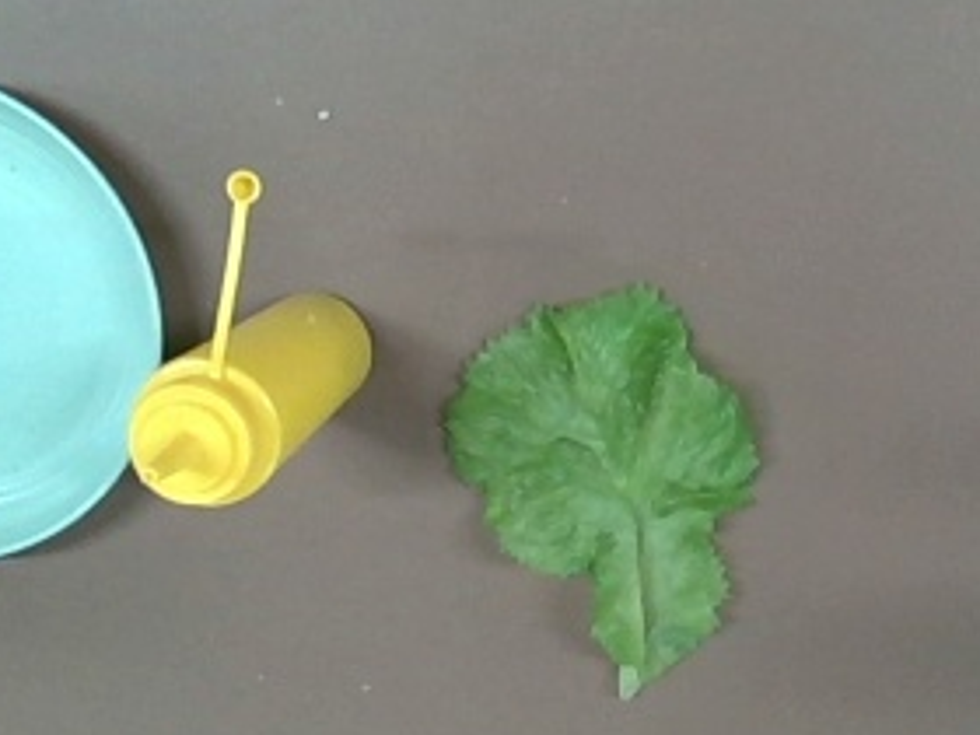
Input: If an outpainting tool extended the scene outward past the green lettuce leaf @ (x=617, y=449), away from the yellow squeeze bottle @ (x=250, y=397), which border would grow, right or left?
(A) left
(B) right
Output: B
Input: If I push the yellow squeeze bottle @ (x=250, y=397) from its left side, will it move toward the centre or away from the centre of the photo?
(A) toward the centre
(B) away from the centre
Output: A
